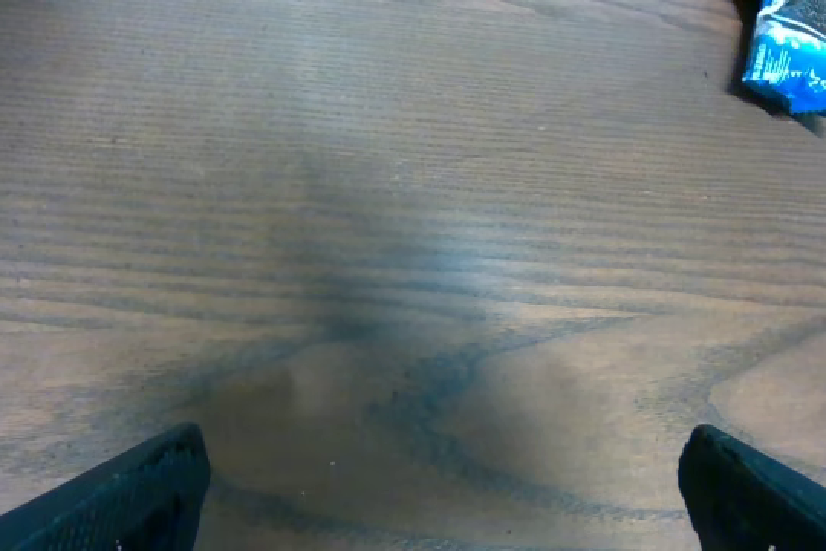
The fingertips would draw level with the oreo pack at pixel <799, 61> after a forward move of 21.6 centimetres.
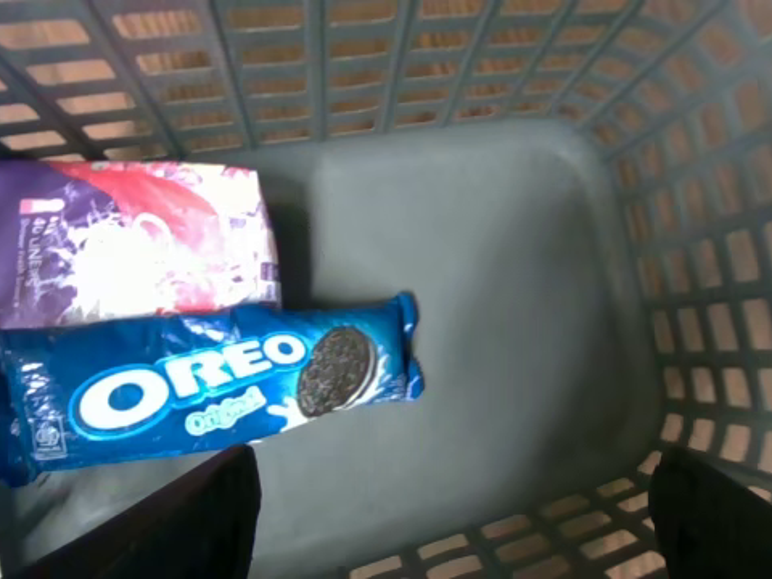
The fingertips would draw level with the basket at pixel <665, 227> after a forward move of 22.3 centimetres.
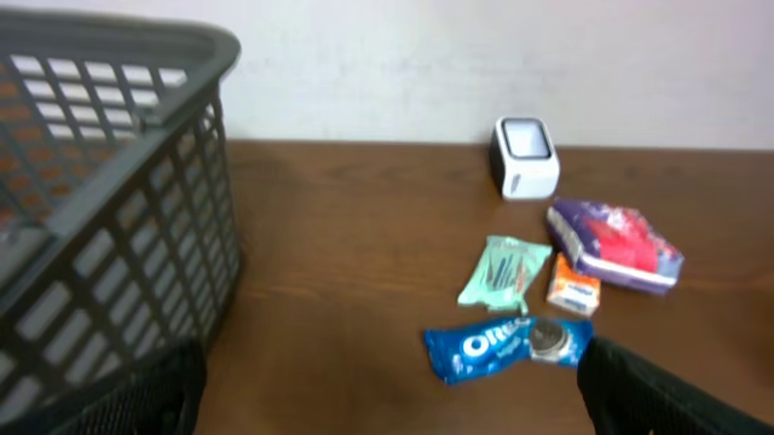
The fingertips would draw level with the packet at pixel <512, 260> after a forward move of 34.8 centimetres.
